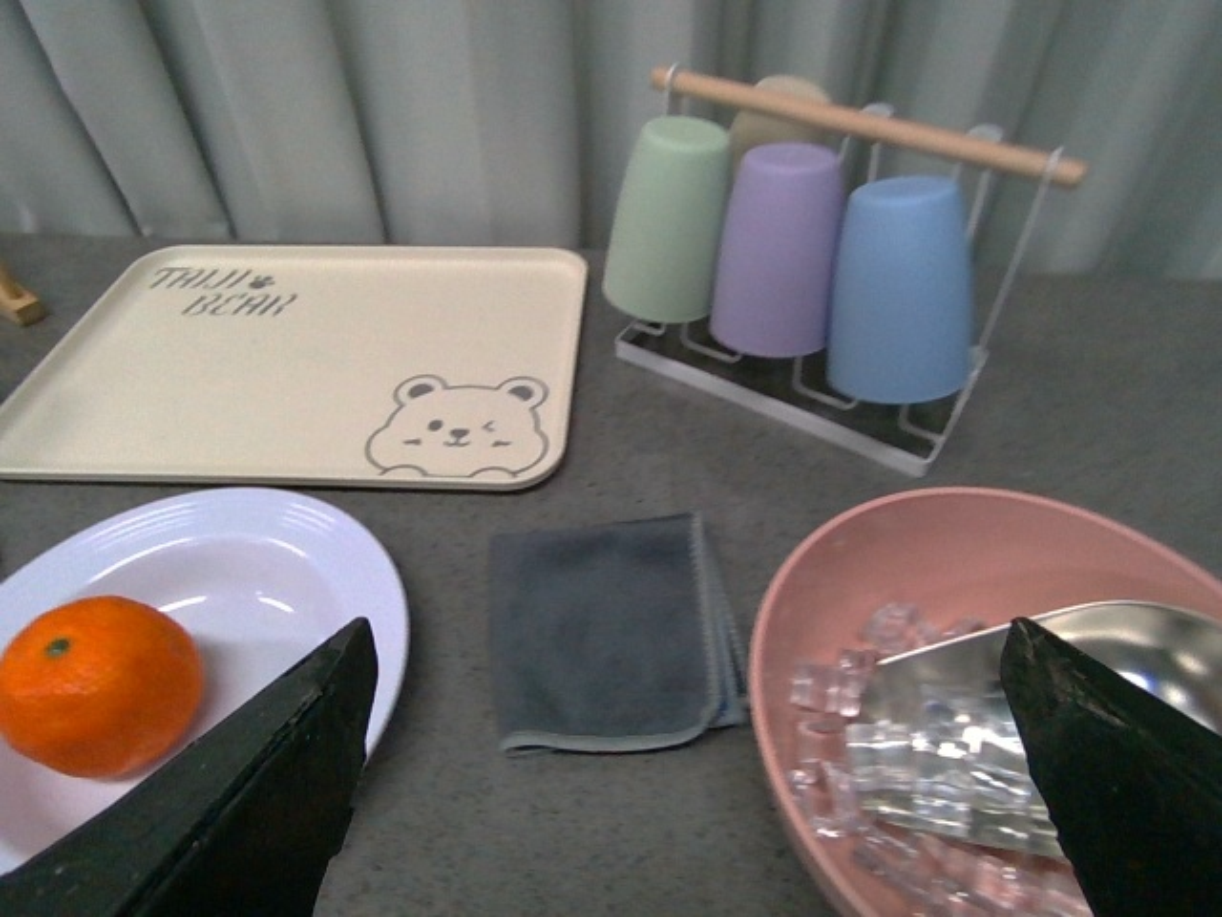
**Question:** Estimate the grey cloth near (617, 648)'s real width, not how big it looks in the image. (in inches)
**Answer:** 4.8 inches

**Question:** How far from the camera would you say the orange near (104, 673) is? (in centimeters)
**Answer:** 31.2 centimeters

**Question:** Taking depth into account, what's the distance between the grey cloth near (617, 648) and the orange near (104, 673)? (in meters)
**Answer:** 0.222 meters

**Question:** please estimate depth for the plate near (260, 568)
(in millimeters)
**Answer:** 413 millimeters

